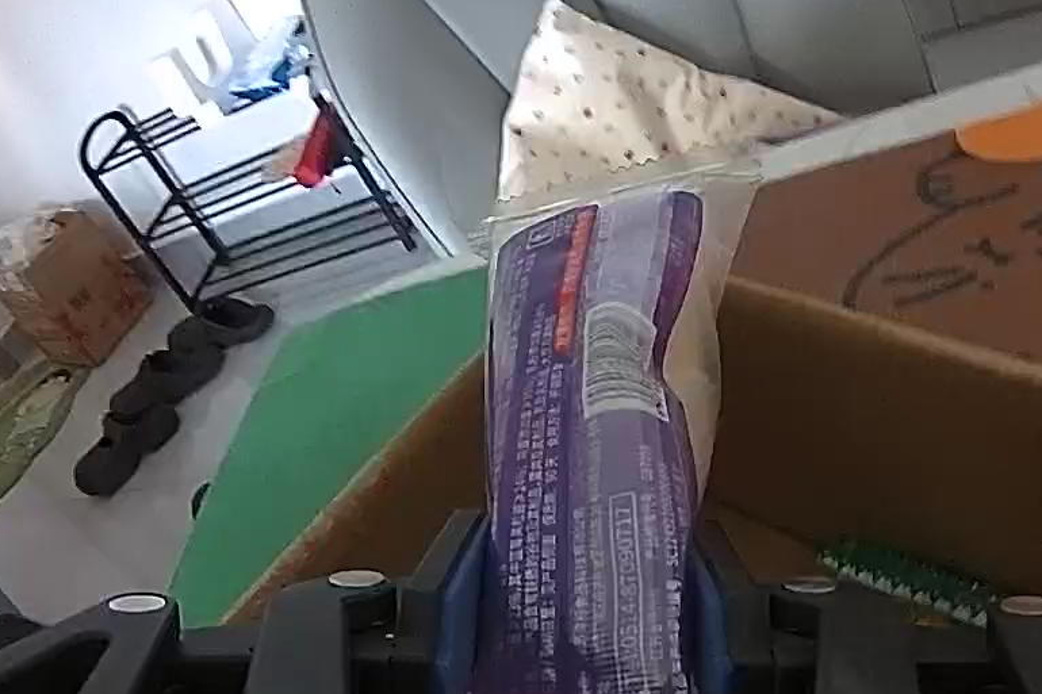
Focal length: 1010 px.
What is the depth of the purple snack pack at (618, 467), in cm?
13.8
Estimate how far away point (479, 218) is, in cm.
73.6
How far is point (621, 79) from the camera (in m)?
0.776
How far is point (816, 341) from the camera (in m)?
0.211
